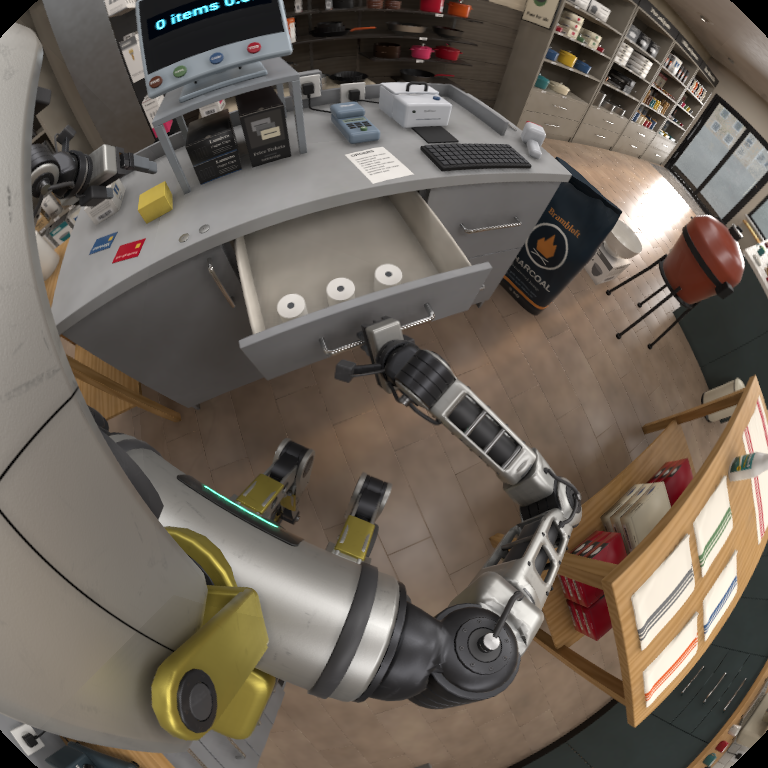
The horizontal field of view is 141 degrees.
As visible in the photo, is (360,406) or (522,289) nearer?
(360,406)

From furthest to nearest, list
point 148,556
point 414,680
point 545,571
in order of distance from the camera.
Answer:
point 545,571 > point 414,680 > point 148,556

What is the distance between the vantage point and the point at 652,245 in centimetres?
200.2

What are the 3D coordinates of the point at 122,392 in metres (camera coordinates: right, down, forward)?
(-0.932, 0.030, 0.837)

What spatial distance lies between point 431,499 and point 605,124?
4633 mm

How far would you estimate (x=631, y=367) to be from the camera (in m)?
1.526

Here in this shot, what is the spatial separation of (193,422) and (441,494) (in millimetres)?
1168

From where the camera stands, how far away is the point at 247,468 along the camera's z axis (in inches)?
48.09

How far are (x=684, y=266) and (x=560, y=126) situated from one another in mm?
2639

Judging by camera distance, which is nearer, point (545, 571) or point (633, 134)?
point (545, 571)

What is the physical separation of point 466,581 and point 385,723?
895mm

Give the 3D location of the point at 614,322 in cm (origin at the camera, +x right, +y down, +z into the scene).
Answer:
(150.4, -40.1, 161.9)

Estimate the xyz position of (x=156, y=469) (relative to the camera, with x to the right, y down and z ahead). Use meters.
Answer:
(-0.190, 0.071, 0.205)

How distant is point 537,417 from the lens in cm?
138.2

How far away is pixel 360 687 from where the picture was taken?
13.6 centimetres

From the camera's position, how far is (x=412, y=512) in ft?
3.991

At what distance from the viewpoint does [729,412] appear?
1242 mm

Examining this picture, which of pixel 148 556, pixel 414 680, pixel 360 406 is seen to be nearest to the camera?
pixel 148 556

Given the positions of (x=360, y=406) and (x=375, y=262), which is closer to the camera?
(x=375, y=262)

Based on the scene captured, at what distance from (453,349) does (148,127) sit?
263.7 centimetres

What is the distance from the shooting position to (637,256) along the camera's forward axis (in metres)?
1.893

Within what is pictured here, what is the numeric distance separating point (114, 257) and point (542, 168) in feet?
3.745

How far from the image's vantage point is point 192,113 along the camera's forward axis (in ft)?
4.670
